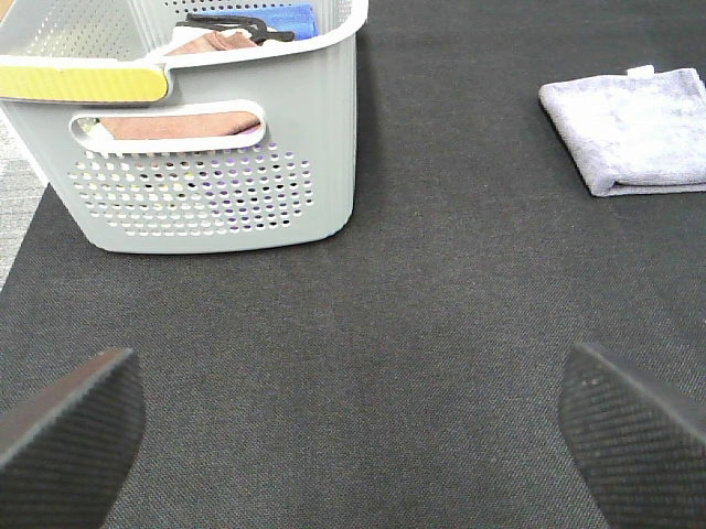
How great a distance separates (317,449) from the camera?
1.135ft

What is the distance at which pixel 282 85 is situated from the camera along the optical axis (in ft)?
1.052

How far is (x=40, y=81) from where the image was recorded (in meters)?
0.304

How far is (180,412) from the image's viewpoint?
365 millimetres

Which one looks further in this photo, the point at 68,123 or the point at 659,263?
the point at 659,263

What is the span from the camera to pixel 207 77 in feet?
1.013

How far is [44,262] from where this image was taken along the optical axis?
45.2 cm

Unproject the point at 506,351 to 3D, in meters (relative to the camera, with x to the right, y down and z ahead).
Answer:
(0.110, 0.078, 0.384)

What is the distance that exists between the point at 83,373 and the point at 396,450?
28.2 centimetres

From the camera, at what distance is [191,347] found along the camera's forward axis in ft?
1.297

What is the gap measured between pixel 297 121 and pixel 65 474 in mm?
285

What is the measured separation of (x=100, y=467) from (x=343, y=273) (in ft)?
1.115

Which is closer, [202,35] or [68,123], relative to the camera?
[68,123]

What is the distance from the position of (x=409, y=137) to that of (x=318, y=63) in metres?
0.231

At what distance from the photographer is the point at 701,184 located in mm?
473

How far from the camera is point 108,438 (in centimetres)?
9.6

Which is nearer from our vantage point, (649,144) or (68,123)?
(68,123)

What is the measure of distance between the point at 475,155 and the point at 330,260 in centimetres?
18.1

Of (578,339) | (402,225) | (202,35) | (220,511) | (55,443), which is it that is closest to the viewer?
(55,443)

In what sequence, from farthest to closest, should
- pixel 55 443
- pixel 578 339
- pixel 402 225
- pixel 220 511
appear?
pixel 402 225
pixel 578 339
pixel 220 511
pixel 55 443

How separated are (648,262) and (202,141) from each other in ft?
1.137

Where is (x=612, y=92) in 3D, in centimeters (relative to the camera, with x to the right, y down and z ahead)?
(25.2, -14.3, 53.0)

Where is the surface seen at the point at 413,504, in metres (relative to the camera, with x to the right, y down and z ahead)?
(0.037, 0.155, 0.323)
